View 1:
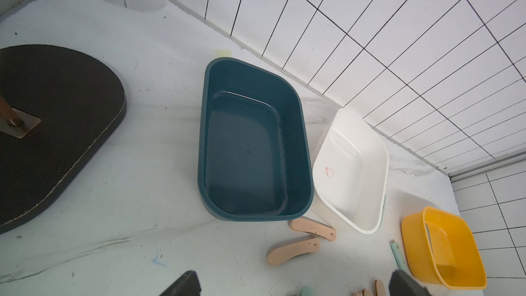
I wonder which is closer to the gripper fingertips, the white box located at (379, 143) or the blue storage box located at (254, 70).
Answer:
The blue storage box.
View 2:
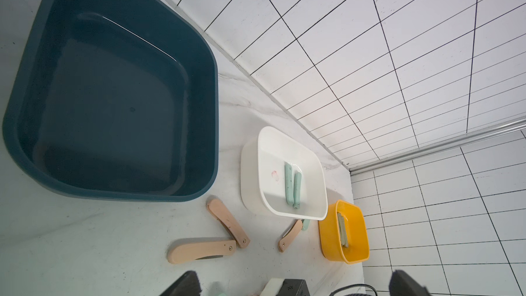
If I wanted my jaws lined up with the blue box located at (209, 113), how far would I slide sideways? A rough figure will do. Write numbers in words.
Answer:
Left five inches.
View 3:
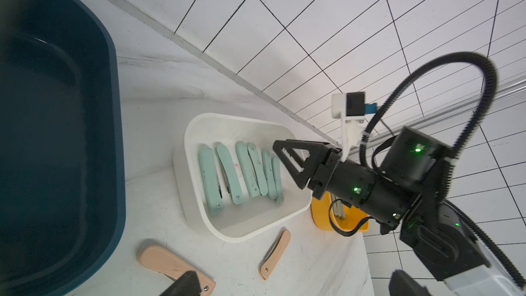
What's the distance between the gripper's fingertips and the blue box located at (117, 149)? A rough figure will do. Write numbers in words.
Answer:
Seven inches.
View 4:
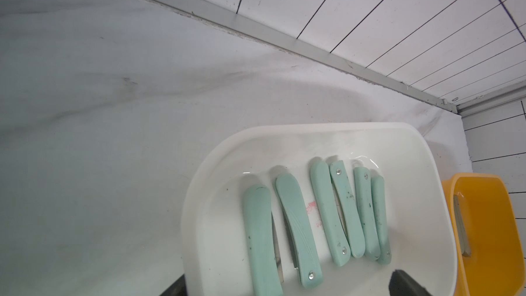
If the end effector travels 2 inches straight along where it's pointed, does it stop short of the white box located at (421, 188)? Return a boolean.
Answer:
True
